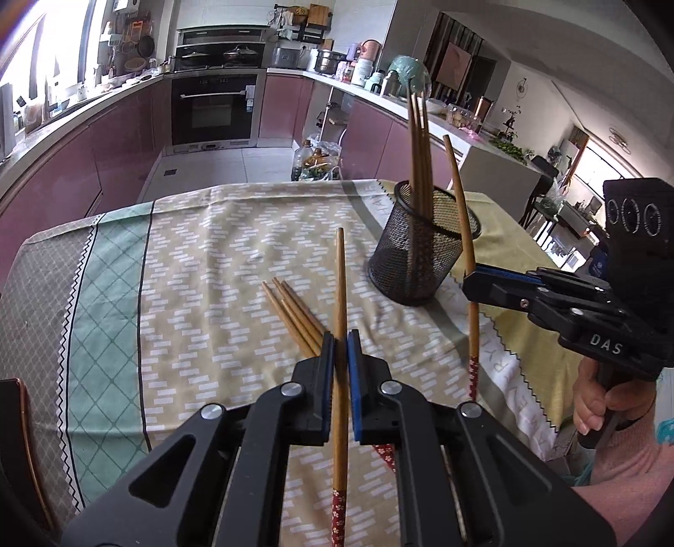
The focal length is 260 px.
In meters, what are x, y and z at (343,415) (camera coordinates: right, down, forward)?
(0.002, 0.067, 0.107)

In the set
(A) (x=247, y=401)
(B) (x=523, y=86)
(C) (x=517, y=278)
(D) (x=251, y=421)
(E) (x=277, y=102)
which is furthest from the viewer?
(B) (x=523, y=86)

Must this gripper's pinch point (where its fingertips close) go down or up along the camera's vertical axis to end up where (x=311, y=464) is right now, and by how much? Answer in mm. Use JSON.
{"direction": "down", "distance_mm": 94}

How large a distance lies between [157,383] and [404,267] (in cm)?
22.9

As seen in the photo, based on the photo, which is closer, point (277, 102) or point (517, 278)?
point (517, 278)

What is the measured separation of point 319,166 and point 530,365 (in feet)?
4.81

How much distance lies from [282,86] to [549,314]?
8.047 feet

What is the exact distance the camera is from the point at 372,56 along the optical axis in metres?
1.31

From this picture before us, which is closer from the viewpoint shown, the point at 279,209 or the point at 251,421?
the point at 251,421

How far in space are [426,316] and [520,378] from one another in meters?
0.14

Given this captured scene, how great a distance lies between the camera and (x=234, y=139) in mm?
2036

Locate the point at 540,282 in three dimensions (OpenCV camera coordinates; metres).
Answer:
(0.132, 0.007, 0.133)

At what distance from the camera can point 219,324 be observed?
0.637ft

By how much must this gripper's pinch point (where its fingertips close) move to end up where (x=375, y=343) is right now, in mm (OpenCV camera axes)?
(31, 27, 87)

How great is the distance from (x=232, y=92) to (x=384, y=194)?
7.006ft

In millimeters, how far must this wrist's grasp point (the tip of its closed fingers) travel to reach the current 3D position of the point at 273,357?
83

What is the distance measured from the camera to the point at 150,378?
145mm

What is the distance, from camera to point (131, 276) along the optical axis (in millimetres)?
196

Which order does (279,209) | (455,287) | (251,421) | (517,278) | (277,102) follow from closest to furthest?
(251,421) → (517,278) → (455,287) → (279,209) → (277,102)

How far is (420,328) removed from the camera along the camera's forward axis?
0.24 metres

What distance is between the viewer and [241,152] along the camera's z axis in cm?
205.5

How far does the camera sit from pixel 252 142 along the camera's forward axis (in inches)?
84.12

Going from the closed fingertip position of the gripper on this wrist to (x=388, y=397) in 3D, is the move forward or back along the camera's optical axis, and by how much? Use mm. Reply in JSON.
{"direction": "back", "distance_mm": 56}

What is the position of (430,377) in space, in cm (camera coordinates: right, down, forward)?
(8.0, 9.3, 20.4)

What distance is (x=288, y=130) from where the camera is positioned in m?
2.19

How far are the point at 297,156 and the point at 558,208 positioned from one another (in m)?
2.34

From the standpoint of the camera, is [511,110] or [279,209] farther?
[511,110]
